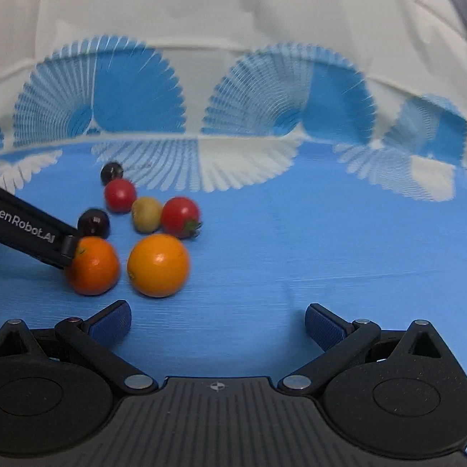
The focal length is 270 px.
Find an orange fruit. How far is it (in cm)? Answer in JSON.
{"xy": [158, 263], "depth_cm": 15.0}
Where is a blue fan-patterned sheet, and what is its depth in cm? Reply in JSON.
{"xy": [389, 229], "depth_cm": 22.1}
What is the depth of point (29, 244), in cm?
11.6
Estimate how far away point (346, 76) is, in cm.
31.0
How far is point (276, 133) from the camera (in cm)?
36.1
